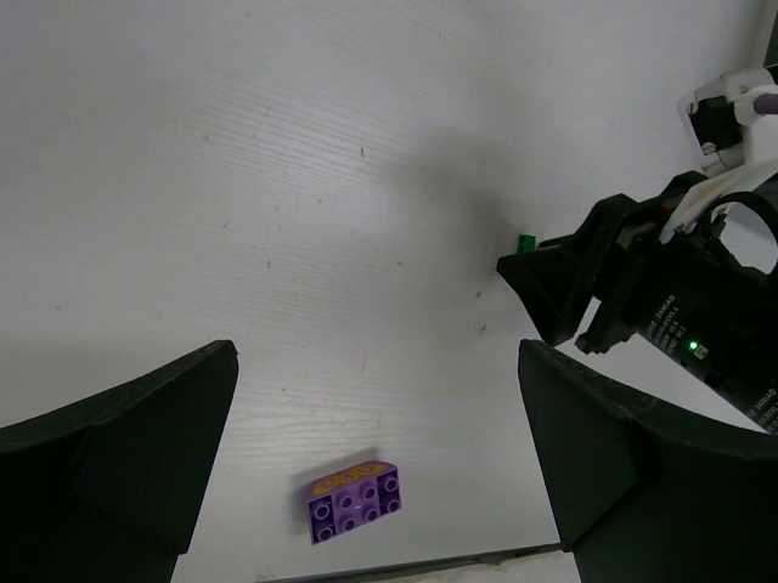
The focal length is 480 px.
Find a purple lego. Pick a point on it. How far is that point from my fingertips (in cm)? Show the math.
Where the fingertips would meet: pixel (373, 350), depth ≈ 14.9 cm
Purple lego: pixel (349, 498), depth ≈ 29.4 cm
Forward = object depth - fingertip depth = 29.4 - 14.9 = 14.5 cm
Right of the fingertips ≈ -2.1 cm
Down from the fingertips ≈ 10.8 cm
Total distance = √(forward² + right² + down²) = √(14.5² + (-2.1)² + 10.8²) = 18.2 cm
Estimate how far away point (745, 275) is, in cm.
22.3
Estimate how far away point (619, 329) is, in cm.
26.8
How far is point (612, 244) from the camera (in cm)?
23.7
